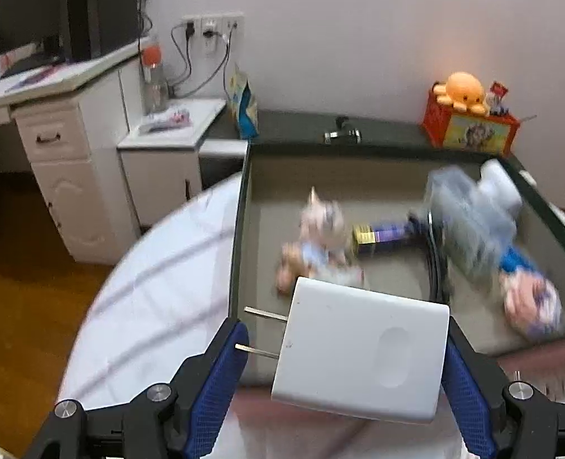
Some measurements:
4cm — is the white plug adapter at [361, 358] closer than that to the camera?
no
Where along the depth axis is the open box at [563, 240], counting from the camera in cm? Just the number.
22.7
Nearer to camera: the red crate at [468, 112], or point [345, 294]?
point [345, 294]
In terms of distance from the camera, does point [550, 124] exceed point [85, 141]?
yes
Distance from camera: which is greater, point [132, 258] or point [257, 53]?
point [257, 53]
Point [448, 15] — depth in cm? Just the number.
97.9
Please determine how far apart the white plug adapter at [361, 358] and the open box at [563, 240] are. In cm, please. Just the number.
26.2
